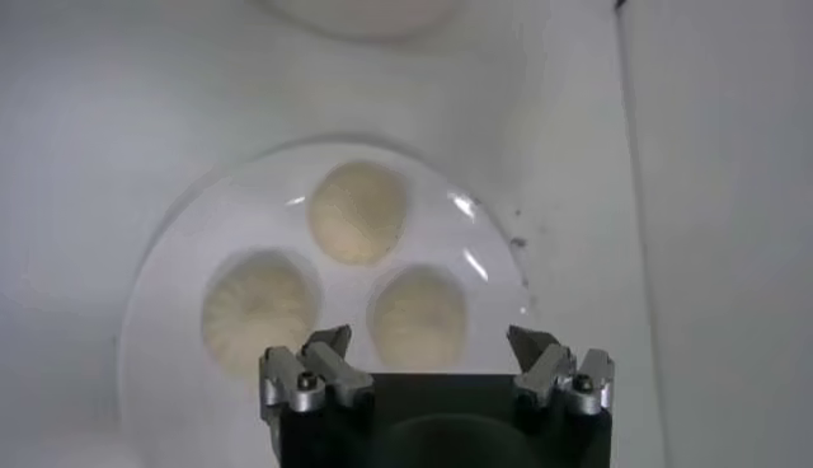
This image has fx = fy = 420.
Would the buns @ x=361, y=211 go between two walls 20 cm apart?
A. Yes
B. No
A

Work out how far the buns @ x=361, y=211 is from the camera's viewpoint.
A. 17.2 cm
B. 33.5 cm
B

